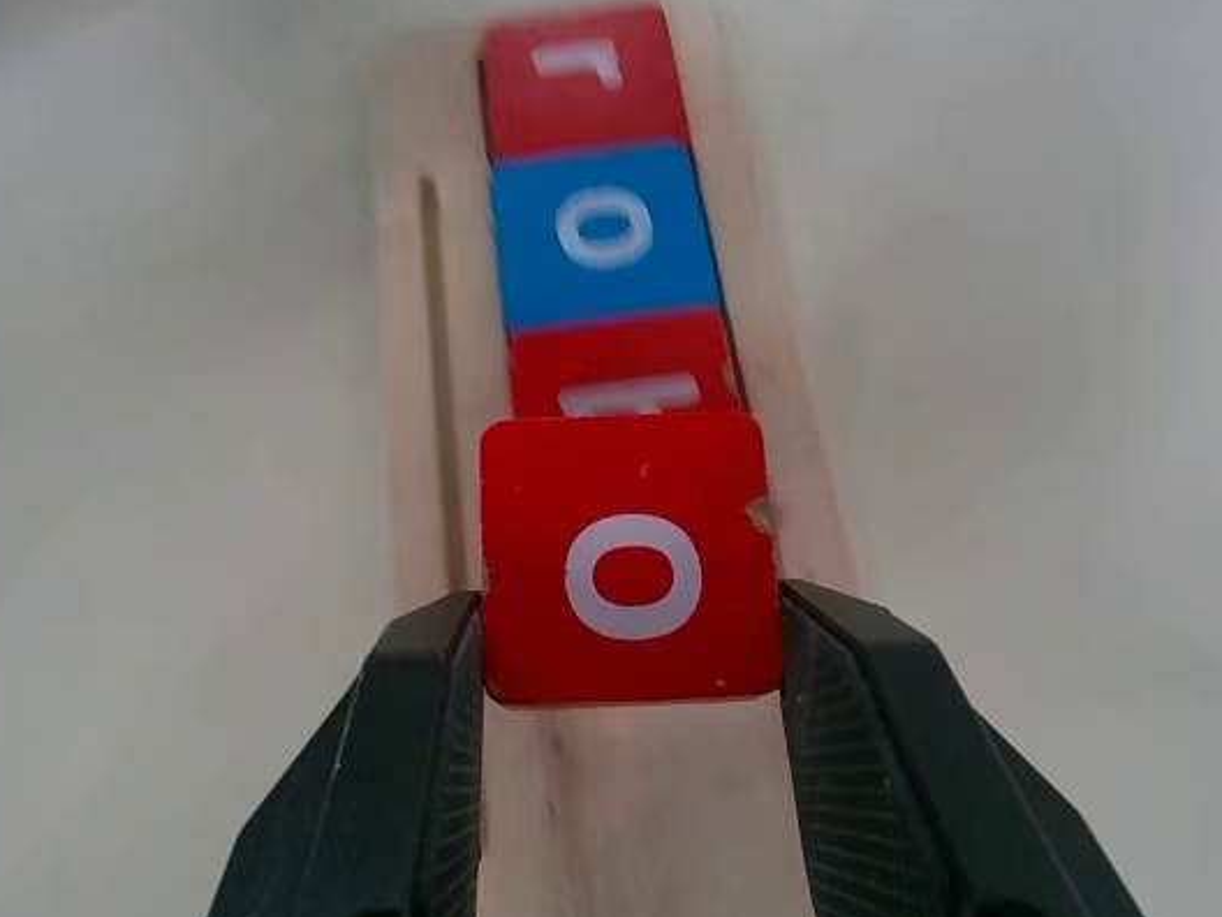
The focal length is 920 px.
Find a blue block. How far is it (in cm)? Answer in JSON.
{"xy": [600, 230], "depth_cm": 13.8}
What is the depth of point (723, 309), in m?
0.148
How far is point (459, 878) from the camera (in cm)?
7.3
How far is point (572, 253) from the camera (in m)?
0.137
